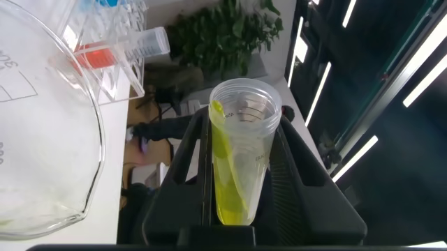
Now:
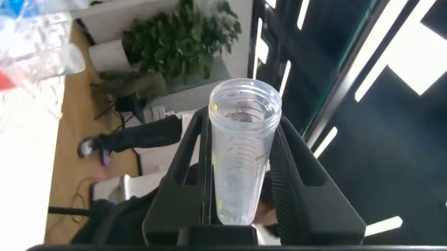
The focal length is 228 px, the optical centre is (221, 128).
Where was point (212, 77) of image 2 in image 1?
[249, 74]
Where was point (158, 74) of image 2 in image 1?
[197, 69]
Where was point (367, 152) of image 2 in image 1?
[411, 164]
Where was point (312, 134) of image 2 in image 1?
[349, 140]
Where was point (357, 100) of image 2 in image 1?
[406, 106]
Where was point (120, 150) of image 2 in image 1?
[157, 139]
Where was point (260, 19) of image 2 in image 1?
[301, 17]
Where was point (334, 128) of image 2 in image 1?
[374, 136]
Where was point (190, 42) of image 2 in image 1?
[230, 39]
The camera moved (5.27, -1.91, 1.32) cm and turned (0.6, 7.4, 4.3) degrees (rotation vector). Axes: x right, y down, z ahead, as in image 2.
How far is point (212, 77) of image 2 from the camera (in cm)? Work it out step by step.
Same point in image 1: (249, 74)
Lens distortion: small
Without the rotation = (249, 74) rotated by (-0.6, -7.4, -4.3) degrees = (215, 76)
Shift in x = 215 - 212 = 3 px, too small to triangulate
Depth by eye ≈ 331.4 cm
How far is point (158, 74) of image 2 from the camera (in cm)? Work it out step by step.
Same point in image 1: (197, 69)
Lens distortion: small
Without the rotation = (197, 69) rotated by (-0.6, -7.4, -4.3) degrees = (162, 73)
Shift in x = 162 - 158 = 4 px, too small to triangulate
Depth by eye ≈ 252.1 cm
